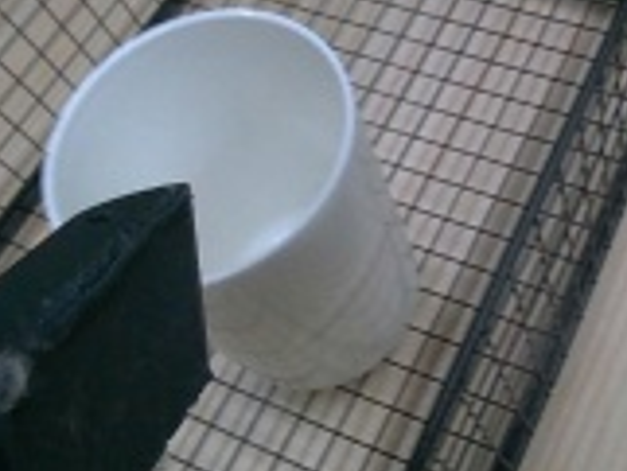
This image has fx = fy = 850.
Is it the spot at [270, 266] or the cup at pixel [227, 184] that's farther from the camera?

cup at pixel [227, 184]

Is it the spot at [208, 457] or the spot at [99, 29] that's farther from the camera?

spot at [99, 29]

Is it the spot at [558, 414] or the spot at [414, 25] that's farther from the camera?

spot at [414, 25]

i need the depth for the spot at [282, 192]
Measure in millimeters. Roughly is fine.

283

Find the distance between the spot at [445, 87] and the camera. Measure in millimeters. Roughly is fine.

313

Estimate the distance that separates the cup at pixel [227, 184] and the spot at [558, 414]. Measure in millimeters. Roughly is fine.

124

